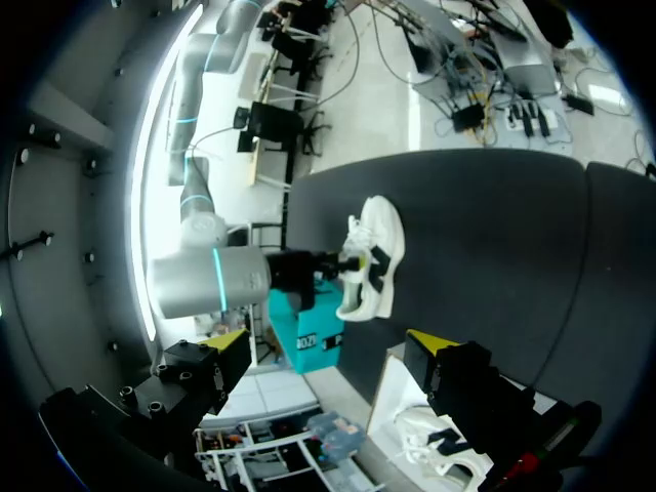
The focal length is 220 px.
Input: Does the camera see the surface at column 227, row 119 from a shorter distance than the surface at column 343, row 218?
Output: No
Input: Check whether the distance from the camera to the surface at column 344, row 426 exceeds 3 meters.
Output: No
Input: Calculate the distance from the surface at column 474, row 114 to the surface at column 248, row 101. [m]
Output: 3.30 meters
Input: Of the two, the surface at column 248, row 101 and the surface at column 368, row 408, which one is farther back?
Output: The surface at column 248, row 101
